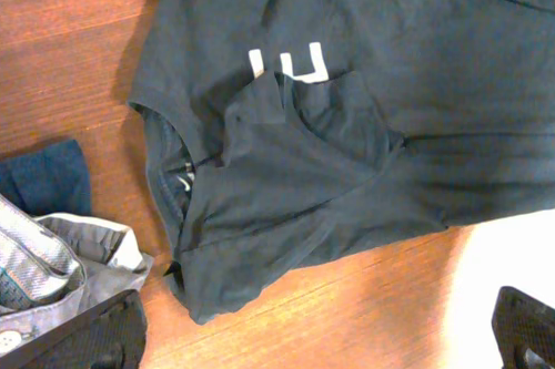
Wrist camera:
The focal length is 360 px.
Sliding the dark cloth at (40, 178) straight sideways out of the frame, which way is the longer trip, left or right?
right

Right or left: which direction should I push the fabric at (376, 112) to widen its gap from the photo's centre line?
right

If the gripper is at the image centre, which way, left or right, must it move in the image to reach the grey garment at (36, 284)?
left

